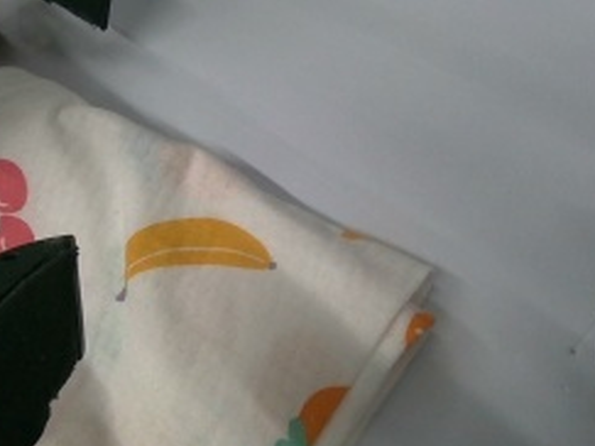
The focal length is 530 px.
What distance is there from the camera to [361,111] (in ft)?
0.503

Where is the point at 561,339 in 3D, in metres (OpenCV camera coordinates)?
(0.056, 0.024, 0.113)

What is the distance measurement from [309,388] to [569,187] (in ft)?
0.249

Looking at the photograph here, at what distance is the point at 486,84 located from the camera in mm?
144

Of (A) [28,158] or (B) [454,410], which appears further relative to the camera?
(A) [28,158]

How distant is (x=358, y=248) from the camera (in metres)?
0.126

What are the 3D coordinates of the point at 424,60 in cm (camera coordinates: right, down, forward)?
(3.7, -4.7, 15.4)

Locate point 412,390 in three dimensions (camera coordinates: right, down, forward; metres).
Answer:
(0.025, 0.037, 0.119)

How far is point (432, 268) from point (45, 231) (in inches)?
4.14

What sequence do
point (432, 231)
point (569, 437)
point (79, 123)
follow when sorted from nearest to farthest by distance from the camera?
1. point (569, 437)
2. point (432, 231)
3. point (79, 123)

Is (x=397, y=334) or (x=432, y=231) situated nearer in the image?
(x=397, y=334)

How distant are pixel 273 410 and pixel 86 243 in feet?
0.229

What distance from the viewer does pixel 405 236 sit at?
0.134m

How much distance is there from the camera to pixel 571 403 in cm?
10.8

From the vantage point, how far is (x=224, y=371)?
0.123 m

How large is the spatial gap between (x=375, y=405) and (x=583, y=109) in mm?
88

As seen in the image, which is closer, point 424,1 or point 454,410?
point 454,410

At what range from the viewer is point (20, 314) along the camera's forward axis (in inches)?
2.72

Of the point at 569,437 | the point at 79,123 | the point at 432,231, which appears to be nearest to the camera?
the point at 569,437

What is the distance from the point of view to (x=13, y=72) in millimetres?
165

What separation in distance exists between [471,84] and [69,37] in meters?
0.163

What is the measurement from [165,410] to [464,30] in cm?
13.0

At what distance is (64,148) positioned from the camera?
0.149 m
